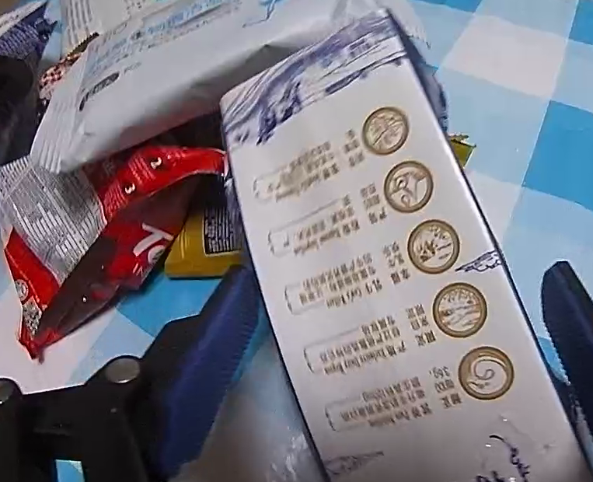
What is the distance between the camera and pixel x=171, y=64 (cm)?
14.3 cm
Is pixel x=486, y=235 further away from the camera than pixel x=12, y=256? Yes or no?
no
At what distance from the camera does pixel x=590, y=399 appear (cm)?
7.8 cm
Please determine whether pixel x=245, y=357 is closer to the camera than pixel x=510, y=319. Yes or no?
no
